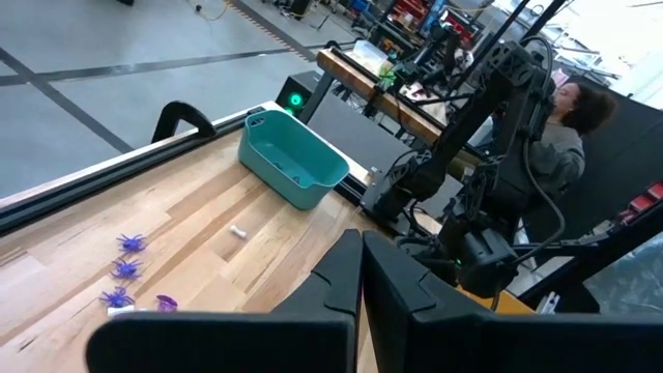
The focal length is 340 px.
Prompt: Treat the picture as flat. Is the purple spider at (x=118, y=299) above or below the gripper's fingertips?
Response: In the picture, the purple spider at (x=118, y=299) is below the gripper's fingertips.

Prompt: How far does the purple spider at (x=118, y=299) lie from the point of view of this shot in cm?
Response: It's 35.2 cm away.

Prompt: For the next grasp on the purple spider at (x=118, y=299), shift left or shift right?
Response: Left, that's it.

